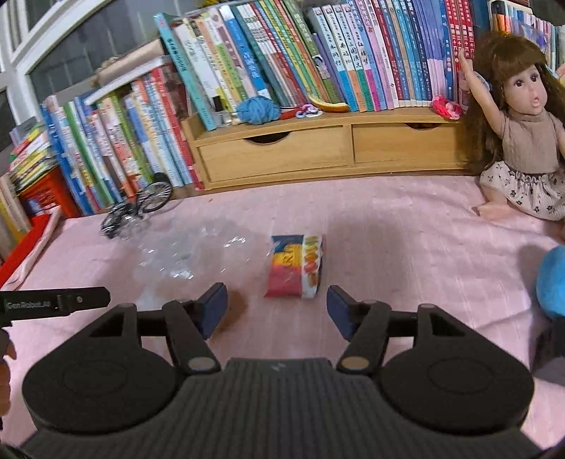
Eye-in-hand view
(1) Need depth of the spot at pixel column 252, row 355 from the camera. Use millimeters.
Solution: 195 millimetres
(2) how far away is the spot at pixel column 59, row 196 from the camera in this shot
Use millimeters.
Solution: 461 millimetres
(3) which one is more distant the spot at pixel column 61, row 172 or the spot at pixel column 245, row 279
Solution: The spot at pixel column 61, row 172
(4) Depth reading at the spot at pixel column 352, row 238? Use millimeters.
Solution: 278 millimetres
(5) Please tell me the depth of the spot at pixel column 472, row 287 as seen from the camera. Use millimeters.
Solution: 191 millimetres
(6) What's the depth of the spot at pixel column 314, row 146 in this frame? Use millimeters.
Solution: 387 millimetres
